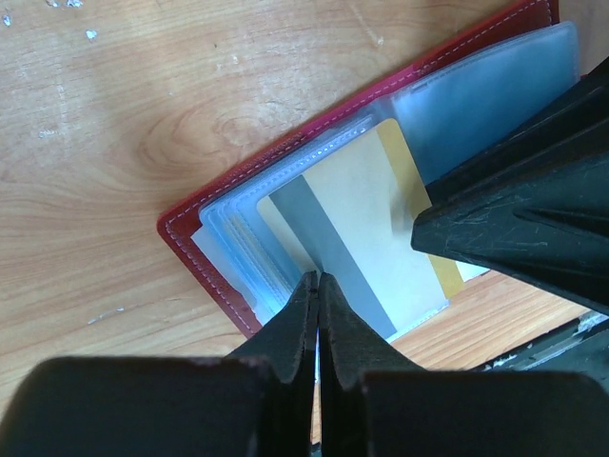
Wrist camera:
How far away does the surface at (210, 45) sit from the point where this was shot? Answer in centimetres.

12.1 centimetres

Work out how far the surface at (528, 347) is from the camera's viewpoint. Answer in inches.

9.4 inches

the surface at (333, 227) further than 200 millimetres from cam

no

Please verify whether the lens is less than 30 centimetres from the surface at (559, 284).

yes

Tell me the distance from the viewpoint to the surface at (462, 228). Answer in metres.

0.132 metres

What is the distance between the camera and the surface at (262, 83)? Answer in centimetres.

13.0 centimetres

